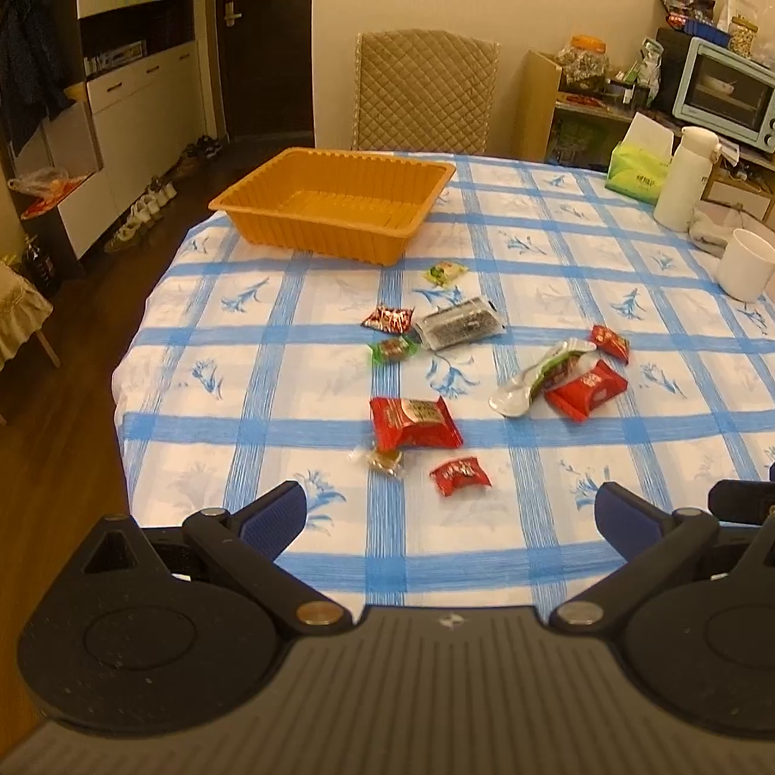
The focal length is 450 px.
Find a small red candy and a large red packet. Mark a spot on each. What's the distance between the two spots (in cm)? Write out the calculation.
Small red candy: pixel (461, 476), depth ≈ 32.1 cm
Large red packet: pixel (416, 422), depth ≈ 32.6 cm
Gap in the image plane ≈ 5.1 cm
Depth gap = 32.6 - 32.1 = 0.5 cm
Total distance = sqrt(gap in the image plane^2 + depth gap^2) = sqrt(5.1^2 + 0.5^2) = 5.1 cm
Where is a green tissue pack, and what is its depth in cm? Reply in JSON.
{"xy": [638, 170], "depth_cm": 69.1}
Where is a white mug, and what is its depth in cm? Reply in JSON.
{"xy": [747, 264], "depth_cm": 50.1}
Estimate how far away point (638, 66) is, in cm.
113.8
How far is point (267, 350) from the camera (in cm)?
40.5
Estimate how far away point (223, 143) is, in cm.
264.9
